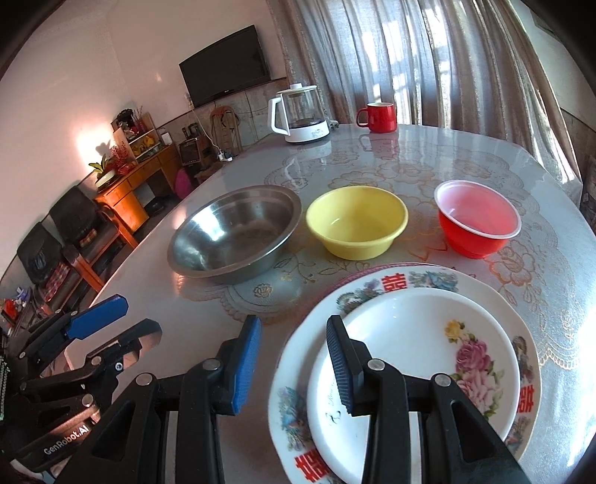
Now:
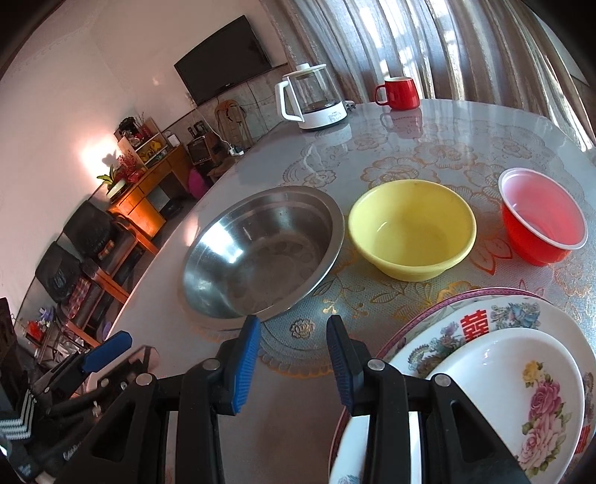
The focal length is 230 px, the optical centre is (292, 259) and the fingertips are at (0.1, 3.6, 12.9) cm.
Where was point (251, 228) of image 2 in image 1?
[232, 216]
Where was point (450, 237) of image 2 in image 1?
[388, 228]
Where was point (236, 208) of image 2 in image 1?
[222, 198]
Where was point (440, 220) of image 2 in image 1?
[382, 216]
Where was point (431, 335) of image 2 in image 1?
[356, 286]
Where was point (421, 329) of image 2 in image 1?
[349, 283]
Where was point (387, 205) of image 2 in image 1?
[341, 204]
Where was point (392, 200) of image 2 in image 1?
[345, 200]
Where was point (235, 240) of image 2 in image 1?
[219, 224]
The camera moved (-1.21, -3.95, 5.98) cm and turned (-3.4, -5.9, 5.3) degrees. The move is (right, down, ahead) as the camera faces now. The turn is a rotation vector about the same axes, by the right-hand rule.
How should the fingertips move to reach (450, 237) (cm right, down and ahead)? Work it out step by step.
Same point in image 1: (388, 228)
Lens distortion: too large to triangulate
Estimated depth ≈ 17.4 cm
Right of the camera ≈ 14.5 cm
Down from the camera ≈ -2.0 cm
Offset = (right, down, depth) - fingertips = (14.5, -2.0, 17.4) - (0.1, 3.6, 12.9) = (14.4, -5.6, 4.5) cm
Is that point where the fingertips would close? no
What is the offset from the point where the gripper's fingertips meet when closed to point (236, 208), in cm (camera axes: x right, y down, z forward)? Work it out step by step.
Same point in image 1: (222, 198)
Lens distortion: too large to triangulate
Estimated depth ≈ 26.2 cm
Right of the camera ≈ -6.7 cm
Down from the camera ≈ -6.1 cm
Offset = (right, down, depth) - fingertips = (-6.7, -6.1, 26.2) - (0.1, 3.6, 12.9) = (-6.8, -9.7, 13.3) cm
Is that point where the fingertips would close? no
